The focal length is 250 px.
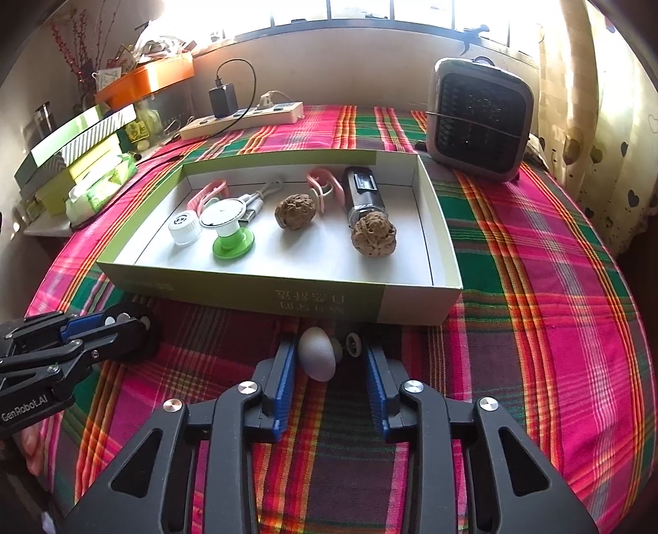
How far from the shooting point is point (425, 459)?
4.7cm

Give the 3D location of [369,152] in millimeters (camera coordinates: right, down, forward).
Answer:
(37, -106, 198)

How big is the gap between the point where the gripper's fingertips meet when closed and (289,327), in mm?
25

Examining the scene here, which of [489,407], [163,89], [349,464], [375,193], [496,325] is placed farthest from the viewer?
[163,89]

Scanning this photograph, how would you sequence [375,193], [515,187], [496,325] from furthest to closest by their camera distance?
[515,187] → [375,193] → [496,325]

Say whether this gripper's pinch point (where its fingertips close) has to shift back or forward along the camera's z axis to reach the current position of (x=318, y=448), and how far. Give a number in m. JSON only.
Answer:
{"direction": "back", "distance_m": 0.033}

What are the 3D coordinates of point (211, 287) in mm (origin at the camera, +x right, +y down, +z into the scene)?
(-63, 7, 127)

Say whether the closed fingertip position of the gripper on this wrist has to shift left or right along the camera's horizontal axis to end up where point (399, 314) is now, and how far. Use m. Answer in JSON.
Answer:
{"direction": "right", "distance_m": 0.035}

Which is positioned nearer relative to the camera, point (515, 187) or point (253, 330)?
point (253, 330)

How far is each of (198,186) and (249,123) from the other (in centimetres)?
22.5

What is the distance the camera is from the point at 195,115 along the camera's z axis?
0.530m

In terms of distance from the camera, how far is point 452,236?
177mm

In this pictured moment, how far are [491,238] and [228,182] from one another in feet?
0.830

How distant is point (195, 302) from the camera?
14.4cm

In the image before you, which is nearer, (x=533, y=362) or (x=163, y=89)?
(x=533, y=362)

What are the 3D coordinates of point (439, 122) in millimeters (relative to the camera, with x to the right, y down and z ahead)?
(119, -162, 213)

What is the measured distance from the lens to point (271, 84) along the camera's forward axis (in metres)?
0.477

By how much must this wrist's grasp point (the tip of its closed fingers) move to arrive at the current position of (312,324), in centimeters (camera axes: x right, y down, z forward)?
(-0.9, -1.0, 0.9)

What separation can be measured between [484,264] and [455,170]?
145 mm

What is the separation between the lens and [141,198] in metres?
0.262

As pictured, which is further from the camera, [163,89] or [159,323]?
[163,89]

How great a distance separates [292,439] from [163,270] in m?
0.112

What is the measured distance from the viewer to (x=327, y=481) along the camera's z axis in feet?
0.280

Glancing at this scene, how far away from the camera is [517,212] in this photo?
19.8cm

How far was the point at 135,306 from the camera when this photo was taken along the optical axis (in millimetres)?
137

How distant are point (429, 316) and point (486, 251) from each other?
0.297 ft

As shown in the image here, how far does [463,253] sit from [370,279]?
0.076 meters
